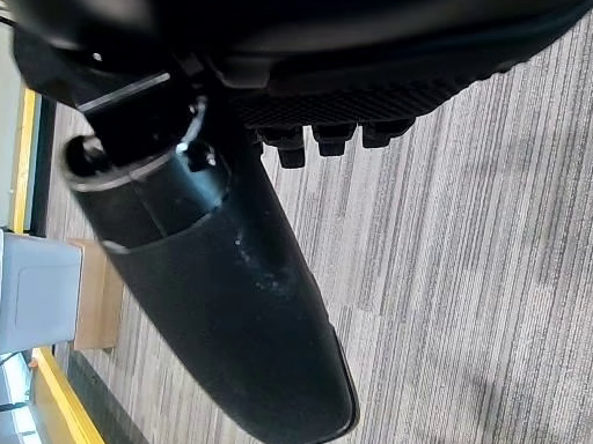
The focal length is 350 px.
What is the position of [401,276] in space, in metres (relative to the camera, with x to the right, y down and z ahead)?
(0.207, 0.110, 0.693)

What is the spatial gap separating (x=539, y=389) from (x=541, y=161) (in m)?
0.356

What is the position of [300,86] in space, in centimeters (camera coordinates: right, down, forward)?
(0.1, -2.3, 6.2)

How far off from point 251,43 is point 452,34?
0.028 m

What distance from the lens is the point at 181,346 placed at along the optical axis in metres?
0.067

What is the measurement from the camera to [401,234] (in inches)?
27.77

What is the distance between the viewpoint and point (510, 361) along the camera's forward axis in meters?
0.555

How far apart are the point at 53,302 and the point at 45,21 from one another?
5.940ft

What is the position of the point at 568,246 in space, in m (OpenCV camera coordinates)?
(0.409, 0.038, 0.530)

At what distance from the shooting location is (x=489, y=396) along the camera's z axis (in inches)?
22.31

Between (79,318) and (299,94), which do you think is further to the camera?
(79,318)

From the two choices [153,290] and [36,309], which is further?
[36,309]

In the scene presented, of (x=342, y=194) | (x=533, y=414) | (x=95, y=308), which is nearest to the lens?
(x=533, y=414)

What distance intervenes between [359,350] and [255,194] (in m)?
0.740

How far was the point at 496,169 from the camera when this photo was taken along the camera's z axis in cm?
60.6

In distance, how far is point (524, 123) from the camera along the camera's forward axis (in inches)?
23.14

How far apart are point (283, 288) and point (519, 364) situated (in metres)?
0.637

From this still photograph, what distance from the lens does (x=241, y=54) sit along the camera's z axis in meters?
0.055

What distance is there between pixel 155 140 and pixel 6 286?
175.3 centimetres

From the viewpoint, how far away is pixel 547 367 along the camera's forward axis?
52.4cm

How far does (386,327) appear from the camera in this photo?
0.701 m

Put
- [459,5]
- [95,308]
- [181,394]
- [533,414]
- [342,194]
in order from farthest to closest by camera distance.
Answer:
[95,308], [181,394], [342,194], [533,414], [459,5]
